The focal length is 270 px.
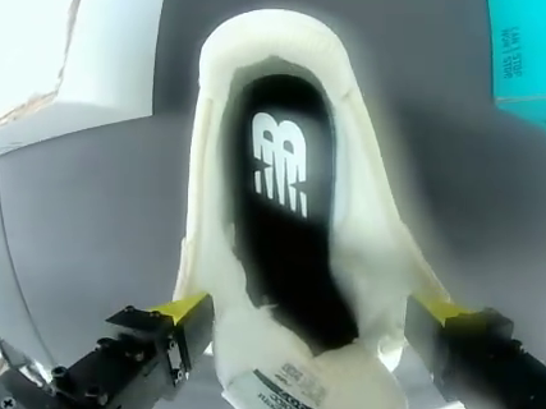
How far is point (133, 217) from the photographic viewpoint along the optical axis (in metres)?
0.202

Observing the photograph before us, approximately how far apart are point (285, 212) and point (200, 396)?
255mm

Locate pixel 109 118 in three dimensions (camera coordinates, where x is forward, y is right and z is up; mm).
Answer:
(180, -134, 66)

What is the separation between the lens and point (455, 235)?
0.191 meters

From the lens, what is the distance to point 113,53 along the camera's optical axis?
0.168 meters

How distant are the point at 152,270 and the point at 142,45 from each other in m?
0.181

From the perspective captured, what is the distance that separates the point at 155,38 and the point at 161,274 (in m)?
0.189

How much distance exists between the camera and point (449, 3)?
0.145 metres

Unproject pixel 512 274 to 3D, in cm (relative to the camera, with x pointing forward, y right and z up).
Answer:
(19.8, 25.2, -7.9)

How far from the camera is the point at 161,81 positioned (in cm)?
17.6

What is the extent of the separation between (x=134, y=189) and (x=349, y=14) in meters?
0.211

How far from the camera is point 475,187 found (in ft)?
0.593

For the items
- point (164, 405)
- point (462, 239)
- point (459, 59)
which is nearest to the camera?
point (459, 59)

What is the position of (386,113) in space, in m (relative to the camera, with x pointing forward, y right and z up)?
(0.173, 0.080, 0.066)

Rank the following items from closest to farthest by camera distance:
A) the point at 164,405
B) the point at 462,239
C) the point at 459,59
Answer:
the point at 459,59 < the point at 462,239 < the point at 164,405

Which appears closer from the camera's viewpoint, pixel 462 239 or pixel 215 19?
pixel 215 19

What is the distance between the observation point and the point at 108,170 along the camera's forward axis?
0.638 ft

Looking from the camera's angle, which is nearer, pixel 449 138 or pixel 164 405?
pixel 449 138

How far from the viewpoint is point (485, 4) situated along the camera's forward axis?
0.138 metres

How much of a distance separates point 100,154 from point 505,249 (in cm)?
38.6

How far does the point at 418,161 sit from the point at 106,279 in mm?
293

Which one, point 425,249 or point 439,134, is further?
point 425,249

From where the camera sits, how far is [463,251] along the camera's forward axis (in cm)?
19.4
